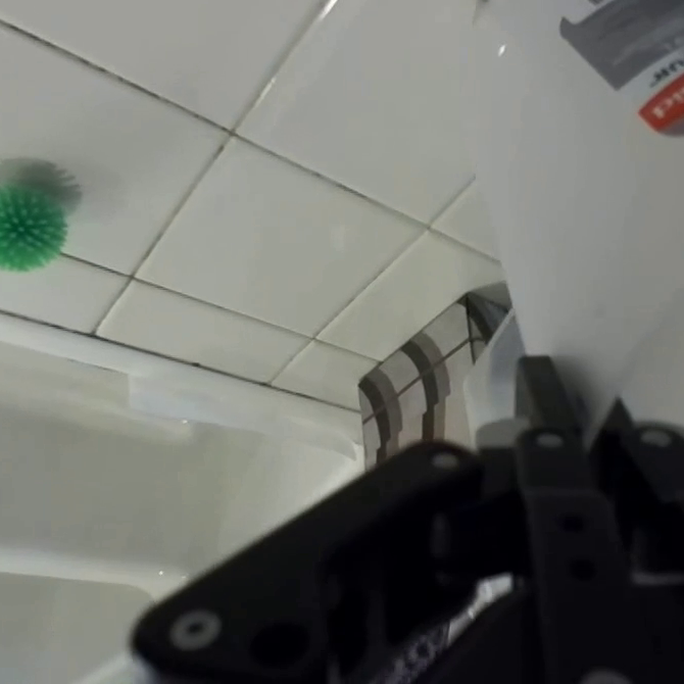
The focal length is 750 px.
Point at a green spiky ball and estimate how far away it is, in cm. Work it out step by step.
Pixel: (17, 227)
Edge pixels: (17, 185), (17, 271)
Span in pixels = 271 - 185 = 86 px
True span ≈ 3.7 cm
Distance from the camera = focal length · true span / span in pixels = 750 · 3.7 / 86 = 32.3 cm
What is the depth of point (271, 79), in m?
0.31
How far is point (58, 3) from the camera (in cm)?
27.2
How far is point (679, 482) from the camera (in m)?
0.11
